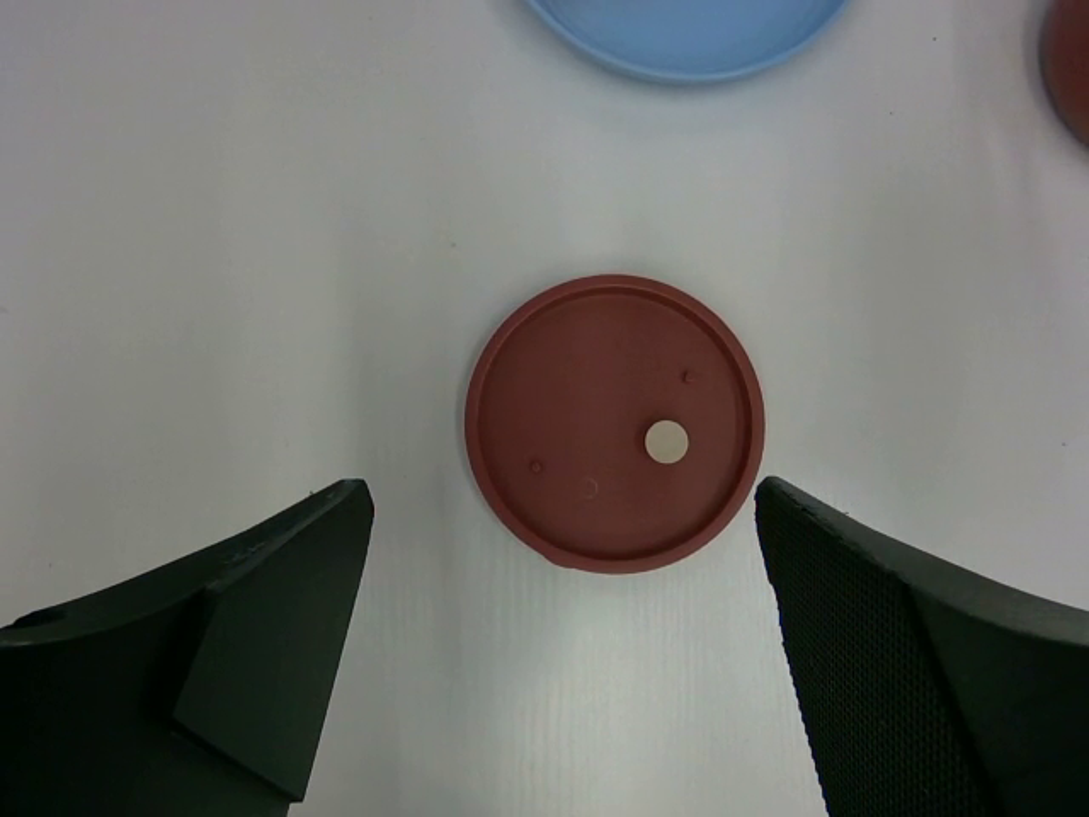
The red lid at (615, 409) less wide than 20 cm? yes
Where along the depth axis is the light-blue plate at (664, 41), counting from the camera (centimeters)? approximately 35 cm
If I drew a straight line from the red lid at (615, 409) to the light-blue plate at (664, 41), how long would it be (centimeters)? approximately 20 cm
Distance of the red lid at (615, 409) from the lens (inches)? approximately 13 in
